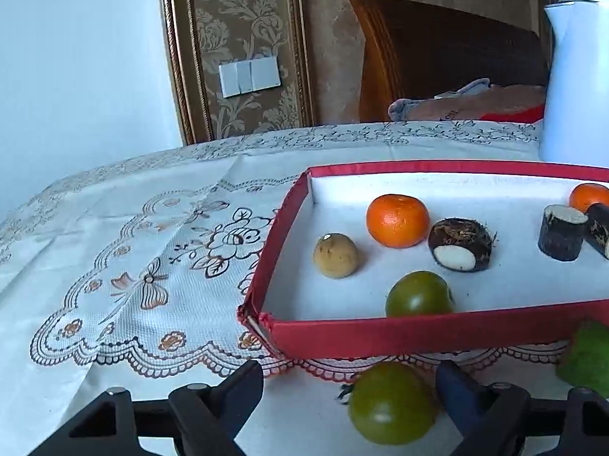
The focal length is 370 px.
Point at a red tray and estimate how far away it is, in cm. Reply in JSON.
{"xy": [478, 332], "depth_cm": 16.4}
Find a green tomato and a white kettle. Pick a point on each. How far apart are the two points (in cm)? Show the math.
Green tomato: pixel (418, 294), depth ≈ 17.3 cm
White kettle: pixel (601, 87), depth ≈ 30.7 cm
Offset in the image plane ≈ 34.1 cm
Depth offset = 30.7 − 17.3 = 13.4 cm
Distance = √(offset in the image plane² + depth offset²) = √(34.1² + 13.4²) = 36.6 cm
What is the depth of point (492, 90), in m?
1.30
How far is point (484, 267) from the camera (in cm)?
22.7
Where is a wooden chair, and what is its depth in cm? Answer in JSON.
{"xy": [443, 53], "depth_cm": 124.5}
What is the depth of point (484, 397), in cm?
9.8
